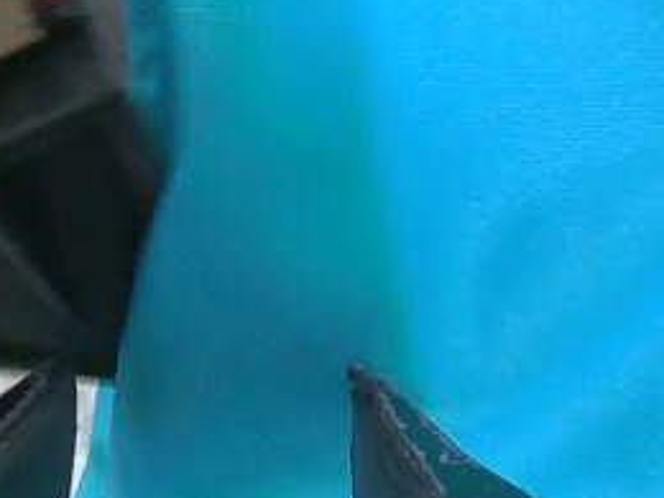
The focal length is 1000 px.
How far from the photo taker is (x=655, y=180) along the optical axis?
0.179 meters

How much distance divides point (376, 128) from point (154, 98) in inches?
2.05

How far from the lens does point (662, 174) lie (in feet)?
0.588

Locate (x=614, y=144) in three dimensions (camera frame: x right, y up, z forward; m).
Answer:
(0.049, 0.018, 0.179)

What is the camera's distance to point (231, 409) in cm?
17.5

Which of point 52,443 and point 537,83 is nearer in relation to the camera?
point 52,443

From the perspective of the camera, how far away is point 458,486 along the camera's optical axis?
10.0 centimetres

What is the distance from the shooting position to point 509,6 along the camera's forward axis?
7.02 inches

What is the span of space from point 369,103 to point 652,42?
0.050 meters

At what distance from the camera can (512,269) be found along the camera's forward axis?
0.597ft

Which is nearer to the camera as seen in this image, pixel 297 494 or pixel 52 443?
pixel 52 443

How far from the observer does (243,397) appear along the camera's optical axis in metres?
0.175

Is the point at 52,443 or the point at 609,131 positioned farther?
the point at 609,131

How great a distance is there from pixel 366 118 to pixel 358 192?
0.043 feet

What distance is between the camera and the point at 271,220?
0.170 m

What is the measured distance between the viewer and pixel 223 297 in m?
0.168

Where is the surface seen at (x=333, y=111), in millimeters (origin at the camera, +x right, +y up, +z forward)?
(0, 24, 177)

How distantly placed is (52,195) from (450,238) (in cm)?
7.2

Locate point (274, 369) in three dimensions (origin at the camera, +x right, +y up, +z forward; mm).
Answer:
(-10, -21, 174)
